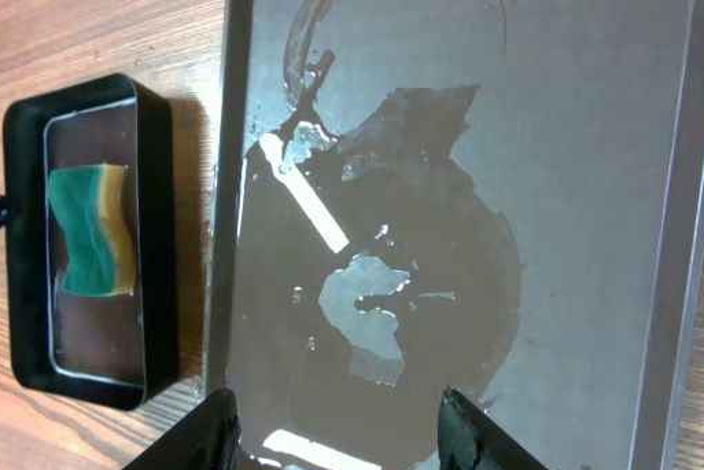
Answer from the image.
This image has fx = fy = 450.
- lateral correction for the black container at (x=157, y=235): Left
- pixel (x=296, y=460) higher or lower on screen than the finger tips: Lower
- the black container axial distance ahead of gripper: 0.259 metres
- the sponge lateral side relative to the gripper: Left
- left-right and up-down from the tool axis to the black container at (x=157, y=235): 0.148 metres left, then 0.071 metres down
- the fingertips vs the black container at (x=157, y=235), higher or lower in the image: Lower
